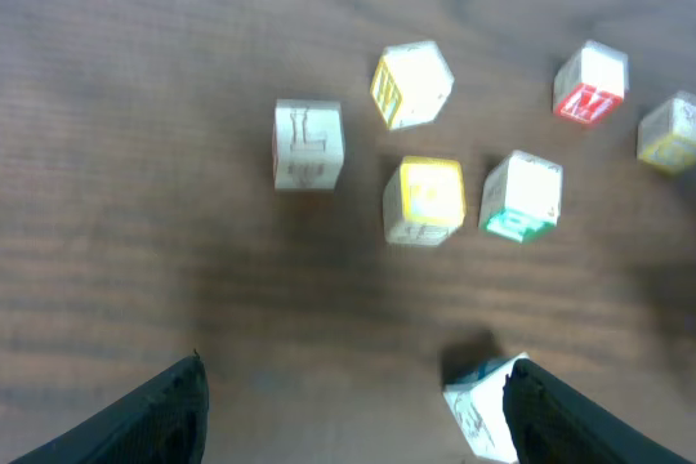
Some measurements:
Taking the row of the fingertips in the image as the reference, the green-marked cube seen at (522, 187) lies above it.
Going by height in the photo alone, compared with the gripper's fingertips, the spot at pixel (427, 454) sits lower.
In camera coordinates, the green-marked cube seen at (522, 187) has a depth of 21.6 cm.
